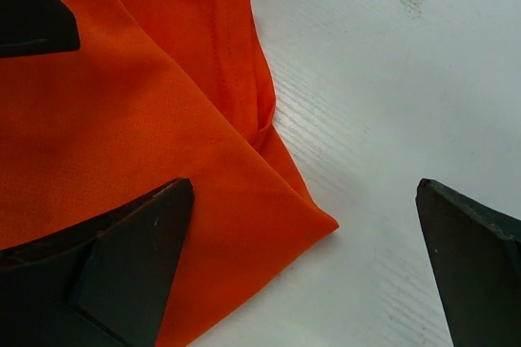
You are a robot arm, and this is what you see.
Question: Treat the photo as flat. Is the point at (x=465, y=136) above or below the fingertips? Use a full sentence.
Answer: In the photo, the point at (x=465, y=136) is above the fingertips.

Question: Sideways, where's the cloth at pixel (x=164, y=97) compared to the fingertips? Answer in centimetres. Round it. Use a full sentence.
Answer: Measured left/right from the fingertips, the cloth sits 6cm to the left.

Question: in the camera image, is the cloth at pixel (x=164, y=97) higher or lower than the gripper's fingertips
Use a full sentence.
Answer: The cloth at pixel (x=164, y=97) is higher in the camera image.

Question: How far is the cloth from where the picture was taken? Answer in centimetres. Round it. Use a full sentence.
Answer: Looking through the camera, the cloth is about 15cm away.

